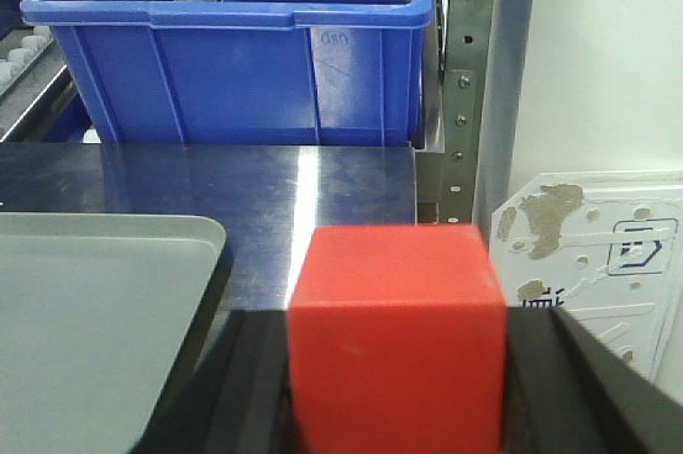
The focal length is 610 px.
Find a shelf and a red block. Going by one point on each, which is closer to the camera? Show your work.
Shelf: at (466, 45), depth ≈ 67.6 cm
Red block: at (398, 316), depth ≈ 9.0 cm
Compare the depths: 9.0 < 67.6
Closer to the camera: red block
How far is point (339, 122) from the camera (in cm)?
58.8
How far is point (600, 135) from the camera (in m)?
0.823
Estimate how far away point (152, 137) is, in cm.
60.2
